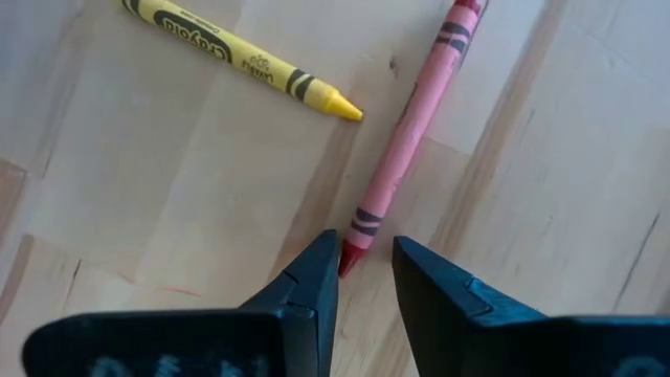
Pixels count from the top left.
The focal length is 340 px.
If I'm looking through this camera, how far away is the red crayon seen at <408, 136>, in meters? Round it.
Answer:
0.11 meters
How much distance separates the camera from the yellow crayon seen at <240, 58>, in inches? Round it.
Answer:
4 inches
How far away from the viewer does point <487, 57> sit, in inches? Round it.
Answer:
4 inches
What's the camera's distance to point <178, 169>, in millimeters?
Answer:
118 millimeters
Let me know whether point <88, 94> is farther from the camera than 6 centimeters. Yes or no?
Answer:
Yes
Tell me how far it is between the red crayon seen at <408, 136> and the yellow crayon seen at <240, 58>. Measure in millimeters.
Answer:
60 millimeters
